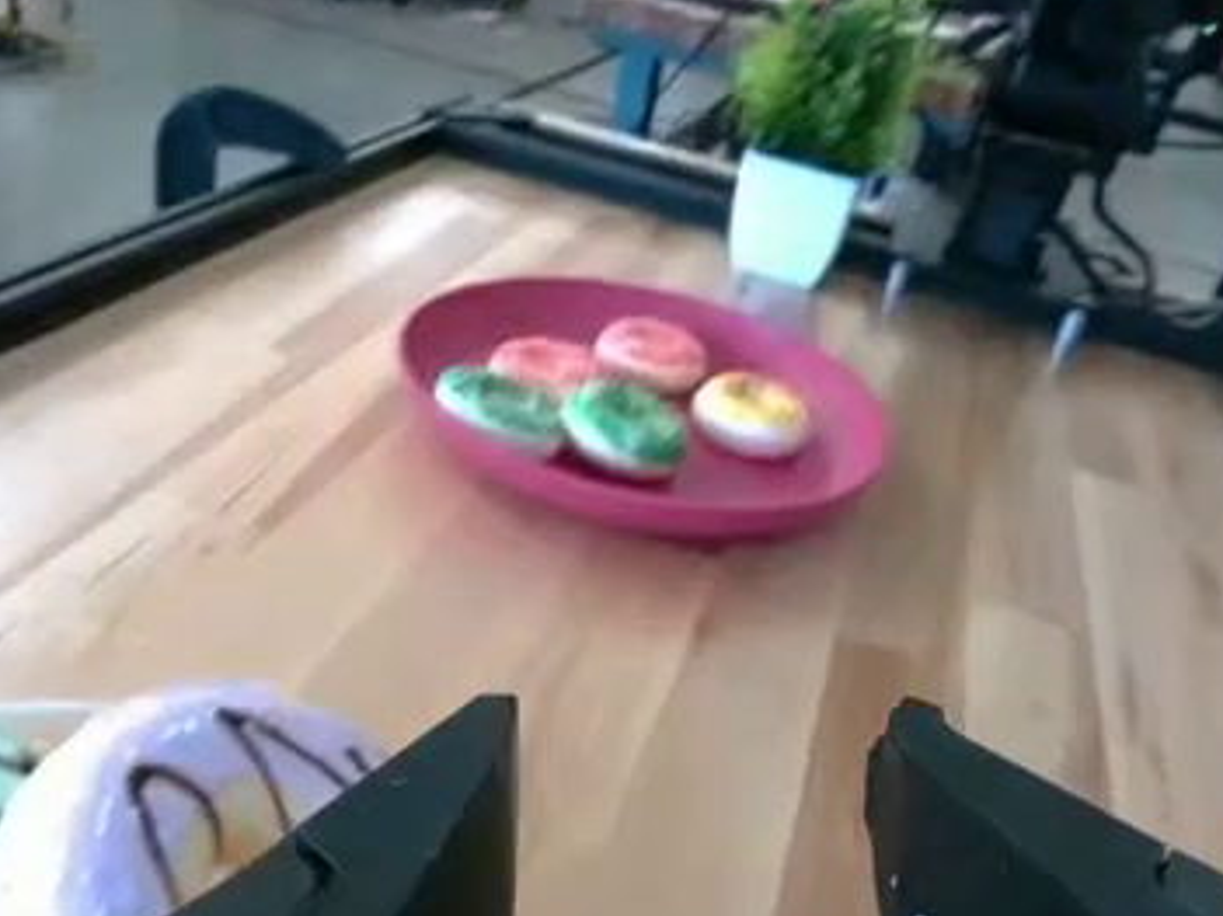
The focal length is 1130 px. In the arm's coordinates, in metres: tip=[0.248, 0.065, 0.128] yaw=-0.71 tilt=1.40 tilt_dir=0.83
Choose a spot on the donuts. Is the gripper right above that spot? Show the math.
Donuts: at (186, 795)
Going straight down, the gripper lands: below the picture
Gap right in the picture ≈ -0.060 m
Gap up in the picture ≈ 0.026 m
Picture right, in the arm's axes = (cos(yaw), sin(yaw)) = (cos(-0.71), sin(-0.71)) = (0.758, -0.652)
Picture up, in the arm's axes = (-sin(yaw), cos(yaw)) = (0.652, 0.758)
Move = gap right × picture right + gap up × picture up = -0.060 × (0.758, -0.652) + 0.026 × (0.652, 0.758) = (-0.029, 0.059) m
Goal = tip + move = (0.248, 0.065) + (-0.029, 0.059) = (0.219, 0.124) m
Length of the move = √((-0.029)² + 0.059²) = 0.066 m
Lined up (within 0.02 m)? 0.066 ≥ 0.02, so no
